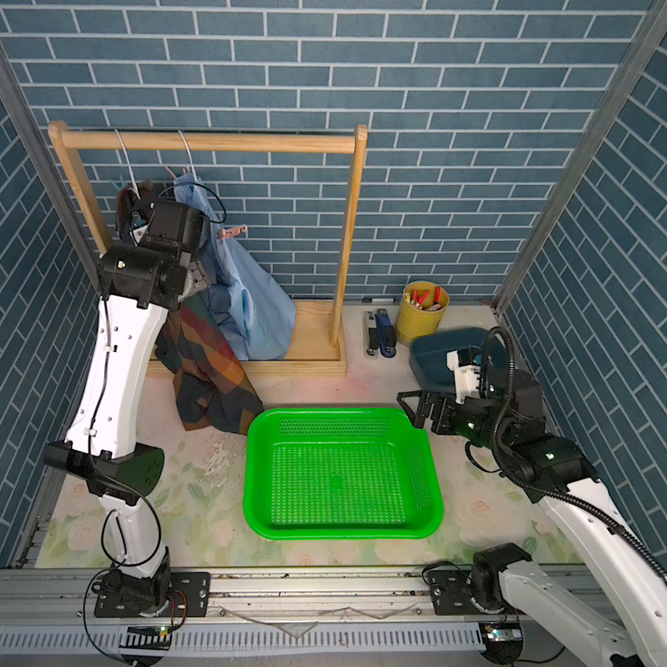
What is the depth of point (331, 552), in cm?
80.4
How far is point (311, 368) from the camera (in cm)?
104.3
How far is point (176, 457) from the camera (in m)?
0.928
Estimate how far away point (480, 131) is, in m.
0.885
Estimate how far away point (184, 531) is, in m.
0.827
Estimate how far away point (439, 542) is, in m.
0.816
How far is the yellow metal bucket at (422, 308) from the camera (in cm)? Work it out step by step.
Physical size ≈ 16.2 cm
Edge pixels: (417, 337), (428, 279)
Apparent size = √((428 - 417)² + (337 - 279)²) = 59 px
Focal length ≈ 410 px
Distance from the camera = focal length × physical size / apparent size = 410 × 16.2 / 59 = 112.6 cm
